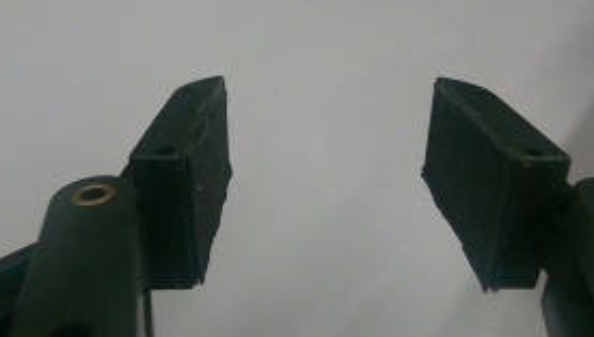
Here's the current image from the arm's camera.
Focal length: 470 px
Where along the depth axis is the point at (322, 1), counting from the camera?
32.9 centimetres.
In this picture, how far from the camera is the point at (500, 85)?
26.0 centimetres.
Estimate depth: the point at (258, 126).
22.2 centimetres.
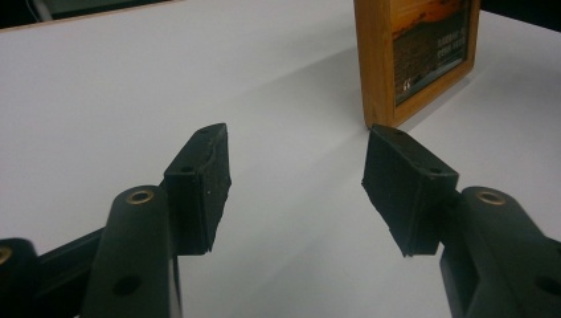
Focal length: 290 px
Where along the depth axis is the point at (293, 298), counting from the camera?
12.7 centimetres.
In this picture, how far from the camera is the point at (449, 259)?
7.3 centimetres.
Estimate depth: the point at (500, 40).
41.4 centimetres.
